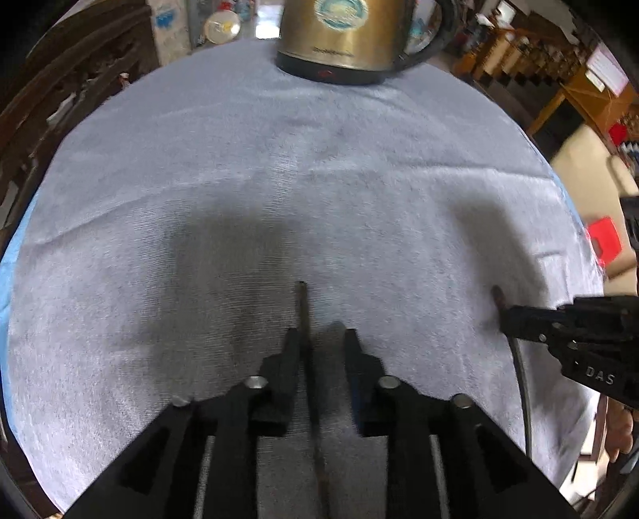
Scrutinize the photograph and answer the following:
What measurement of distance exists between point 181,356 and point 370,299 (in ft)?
0.379

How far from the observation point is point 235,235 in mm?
144

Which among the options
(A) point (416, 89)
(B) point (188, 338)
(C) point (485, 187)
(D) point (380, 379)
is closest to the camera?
(D) point (380, 379)

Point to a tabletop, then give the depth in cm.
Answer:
(167,167), 15.5 cm

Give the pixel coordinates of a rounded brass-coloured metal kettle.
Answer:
(351, 35)

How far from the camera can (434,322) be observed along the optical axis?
0.144 metres

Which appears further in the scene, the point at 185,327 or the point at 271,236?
the point at 271,236

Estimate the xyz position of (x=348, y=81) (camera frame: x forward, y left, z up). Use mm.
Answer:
(218, -34, 223)

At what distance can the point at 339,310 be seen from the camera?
0.138 m

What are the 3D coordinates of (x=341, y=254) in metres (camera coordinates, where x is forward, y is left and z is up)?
(0.150, -0.014, 0.012)

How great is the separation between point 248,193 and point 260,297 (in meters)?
0.072

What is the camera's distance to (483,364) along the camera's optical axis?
13.9 centimetres

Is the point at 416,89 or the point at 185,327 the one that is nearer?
the point at 185,327

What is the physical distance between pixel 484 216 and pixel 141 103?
406 mm

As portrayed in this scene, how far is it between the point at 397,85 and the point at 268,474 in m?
0.421

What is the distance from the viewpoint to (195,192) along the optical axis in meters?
0.151

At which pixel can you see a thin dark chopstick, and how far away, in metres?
[304, 307], 0.136 metres

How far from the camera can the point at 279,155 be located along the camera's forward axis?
0.559 ft

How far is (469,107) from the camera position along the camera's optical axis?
27.1cm

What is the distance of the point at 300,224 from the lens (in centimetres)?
15.3
